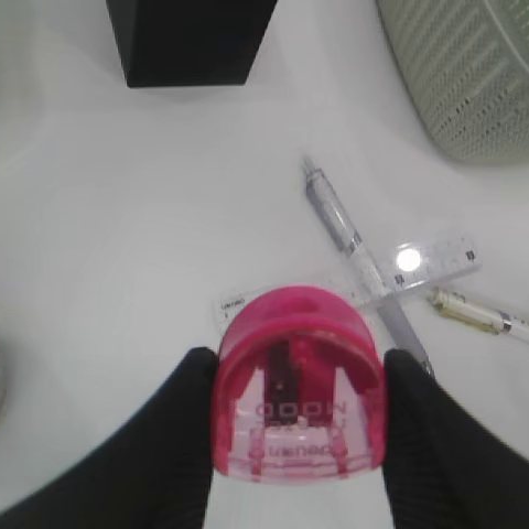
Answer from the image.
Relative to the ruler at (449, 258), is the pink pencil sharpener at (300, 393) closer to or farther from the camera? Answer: closer
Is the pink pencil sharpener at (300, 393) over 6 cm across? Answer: No.
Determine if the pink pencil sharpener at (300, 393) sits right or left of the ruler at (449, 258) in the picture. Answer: left
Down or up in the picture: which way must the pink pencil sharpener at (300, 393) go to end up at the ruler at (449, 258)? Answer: up
